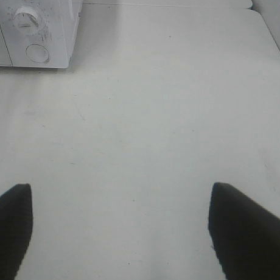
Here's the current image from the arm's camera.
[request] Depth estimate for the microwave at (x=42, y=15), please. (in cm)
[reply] 42.5
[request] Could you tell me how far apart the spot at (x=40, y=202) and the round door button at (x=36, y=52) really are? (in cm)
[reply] 24.3
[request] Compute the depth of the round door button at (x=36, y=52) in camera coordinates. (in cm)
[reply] 47.6
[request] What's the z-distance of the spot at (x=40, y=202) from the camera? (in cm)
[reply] 37.9
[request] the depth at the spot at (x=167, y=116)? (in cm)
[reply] 48.3
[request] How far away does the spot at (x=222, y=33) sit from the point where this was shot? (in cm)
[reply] 63.7
